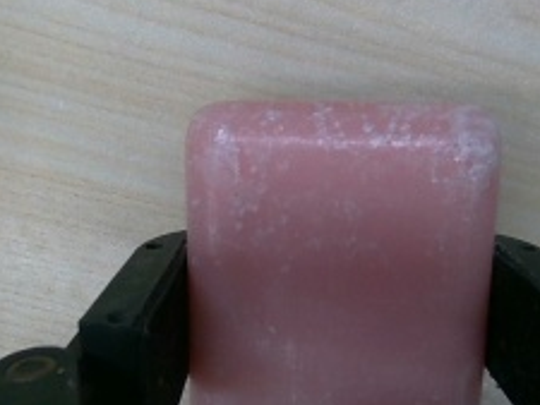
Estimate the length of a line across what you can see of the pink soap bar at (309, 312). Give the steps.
Real span ≈ 4.3 cm
Edge pixels: (193, 312), (486, 312)
Apparent span = 486 - 193 = 293 px
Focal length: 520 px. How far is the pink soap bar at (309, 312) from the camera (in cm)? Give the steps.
Depth = focal length × real span / apparent span = 520 × 4.3 / 293 = 7.6 cm
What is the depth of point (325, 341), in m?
0.075
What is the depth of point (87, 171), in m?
0.117
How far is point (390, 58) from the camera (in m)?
0.109
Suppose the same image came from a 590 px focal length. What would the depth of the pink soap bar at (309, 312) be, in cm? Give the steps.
Depth = focal length × real span / apparent span = 590 × 4.3 / 293 = 8.7 cm
